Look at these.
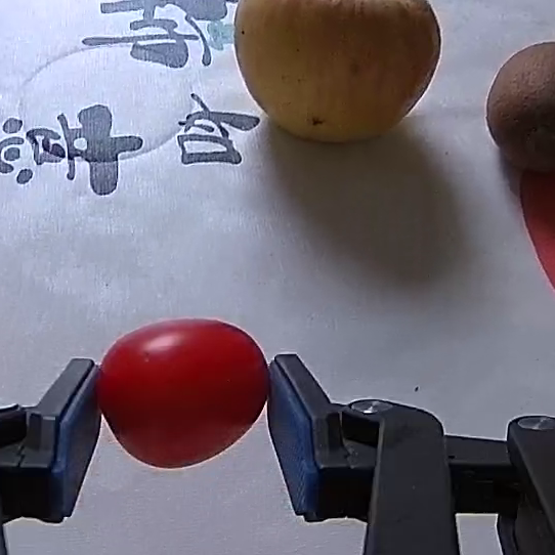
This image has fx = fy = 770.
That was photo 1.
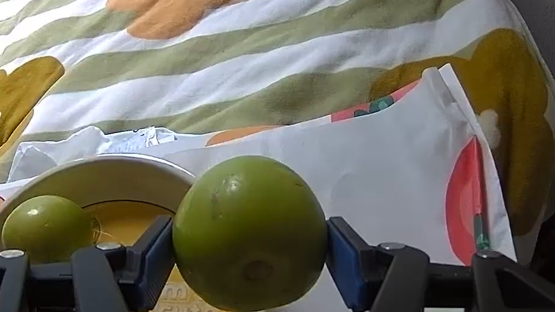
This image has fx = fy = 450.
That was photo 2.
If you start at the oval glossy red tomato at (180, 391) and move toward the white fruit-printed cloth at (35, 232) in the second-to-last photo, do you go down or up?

up

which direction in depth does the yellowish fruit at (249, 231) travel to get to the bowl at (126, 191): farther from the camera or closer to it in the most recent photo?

farther

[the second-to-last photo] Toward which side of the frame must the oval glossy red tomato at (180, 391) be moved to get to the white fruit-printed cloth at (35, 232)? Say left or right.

left

